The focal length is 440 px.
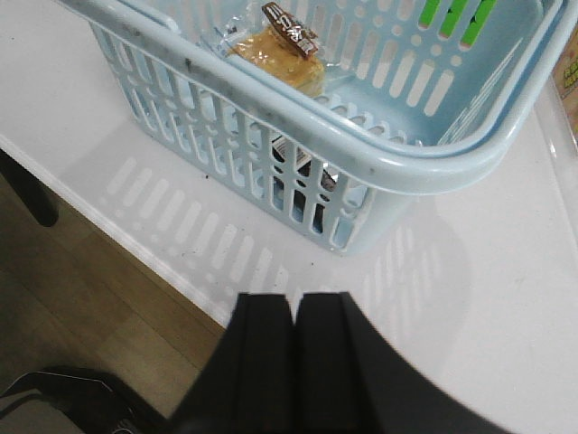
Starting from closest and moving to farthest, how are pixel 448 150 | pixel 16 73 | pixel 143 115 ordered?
pixel 448 150 < pixel 143 115 < pixel 16 73

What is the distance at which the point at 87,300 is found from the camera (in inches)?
44.28

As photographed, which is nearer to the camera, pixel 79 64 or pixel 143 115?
pixel 143 115

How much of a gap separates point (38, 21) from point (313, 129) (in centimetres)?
42.8

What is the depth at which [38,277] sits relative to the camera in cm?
114.5

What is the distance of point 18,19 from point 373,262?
1.493 feet

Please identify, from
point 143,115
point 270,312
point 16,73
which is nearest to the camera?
point 270,312

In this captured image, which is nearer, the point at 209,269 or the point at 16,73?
the point at 209,269

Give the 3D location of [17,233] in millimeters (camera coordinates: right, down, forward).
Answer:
(-716, 73, 1197)

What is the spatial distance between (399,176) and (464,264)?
0.718 feet

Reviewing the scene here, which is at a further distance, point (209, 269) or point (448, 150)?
point (209, 269)

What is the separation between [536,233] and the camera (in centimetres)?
40.7

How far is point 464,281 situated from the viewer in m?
0.380

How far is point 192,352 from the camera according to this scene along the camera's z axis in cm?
108.4

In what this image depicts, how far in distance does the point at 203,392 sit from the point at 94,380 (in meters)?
1.027

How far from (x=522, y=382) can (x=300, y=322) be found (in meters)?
0.319

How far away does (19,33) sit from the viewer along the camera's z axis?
0.476 meters

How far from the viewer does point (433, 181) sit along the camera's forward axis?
206 millimetres

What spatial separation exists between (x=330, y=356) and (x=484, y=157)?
6.09 inches

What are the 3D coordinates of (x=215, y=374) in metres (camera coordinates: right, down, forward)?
(-0.013, 0.031, 0.081)

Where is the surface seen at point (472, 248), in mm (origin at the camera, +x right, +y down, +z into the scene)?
(165, 37, 395)

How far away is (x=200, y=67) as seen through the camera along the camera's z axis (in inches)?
8.85

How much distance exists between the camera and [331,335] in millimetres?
95
